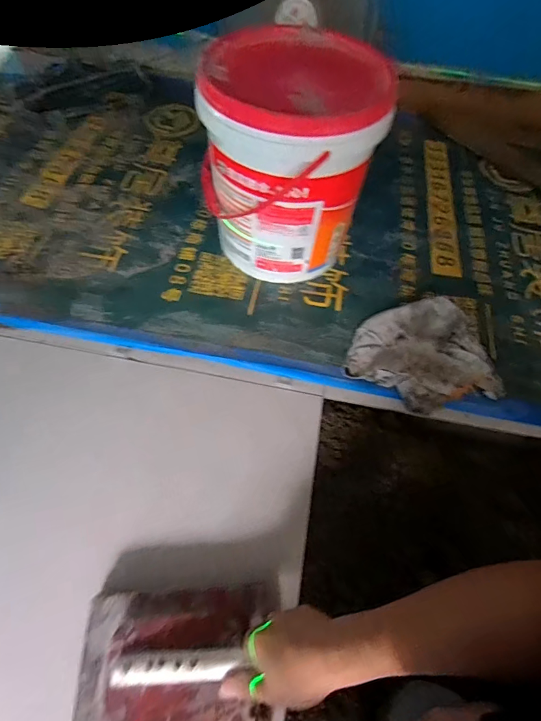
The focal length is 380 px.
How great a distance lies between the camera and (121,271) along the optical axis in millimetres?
800

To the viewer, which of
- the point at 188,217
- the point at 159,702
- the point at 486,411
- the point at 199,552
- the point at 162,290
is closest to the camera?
the point at 159,702

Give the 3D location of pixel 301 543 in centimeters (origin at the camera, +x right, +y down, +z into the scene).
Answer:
(4.6, 27.3, 56.2)

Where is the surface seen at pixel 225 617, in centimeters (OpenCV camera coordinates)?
(-5.6, 31.6, 46.5)

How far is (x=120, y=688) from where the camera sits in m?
0.420

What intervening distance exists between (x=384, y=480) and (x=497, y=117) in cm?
119.8

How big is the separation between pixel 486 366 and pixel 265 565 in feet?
1.738

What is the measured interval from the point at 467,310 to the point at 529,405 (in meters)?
0.224

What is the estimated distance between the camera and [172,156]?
1004 mm

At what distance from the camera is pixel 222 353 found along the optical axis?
71.6 centimetres

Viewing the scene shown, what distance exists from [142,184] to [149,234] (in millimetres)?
178

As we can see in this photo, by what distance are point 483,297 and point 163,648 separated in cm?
83.2

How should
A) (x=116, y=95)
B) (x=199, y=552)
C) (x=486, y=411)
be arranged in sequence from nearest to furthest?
(x=199, y=552) → (x=486, y=411) → (x=116, y=95)

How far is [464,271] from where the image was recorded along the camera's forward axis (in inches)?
33.44

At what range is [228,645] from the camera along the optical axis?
439mm

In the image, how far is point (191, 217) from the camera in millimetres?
894

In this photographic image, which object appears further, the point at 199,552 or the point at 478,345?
the point at 478,345

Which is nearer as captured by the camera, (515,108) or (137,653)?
(137,653)

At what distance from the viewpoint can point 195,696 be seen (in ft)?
1.393

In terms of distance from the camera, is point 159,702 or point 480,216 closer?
point 159,702

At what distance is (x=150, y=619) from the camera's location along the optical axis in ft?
1.506

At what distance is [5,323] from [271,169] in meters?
0.561

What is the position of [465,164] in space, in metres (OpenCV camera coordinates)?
(0.556, -0.557, 1.072)
